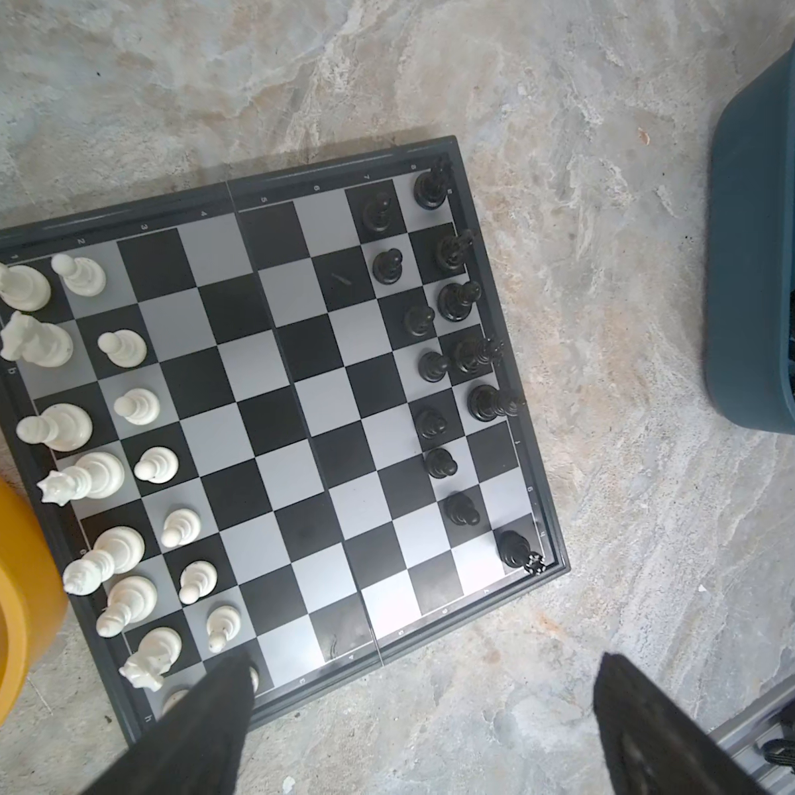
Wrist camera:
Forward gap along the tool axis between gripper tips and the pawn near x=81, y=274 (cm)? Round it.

14 cm in the pointing direction.

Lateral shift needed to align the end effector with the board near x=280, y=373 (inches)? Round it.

It comes to 3 in left.

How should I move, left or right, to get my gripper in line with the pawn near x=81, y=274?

The answer is left.

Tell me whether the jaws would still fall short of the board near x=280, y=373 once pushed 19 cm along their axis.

no

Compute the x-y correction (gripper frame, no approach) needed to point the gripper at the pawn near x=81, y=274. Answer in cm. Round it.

Go 15 cm left and 6 cm up.

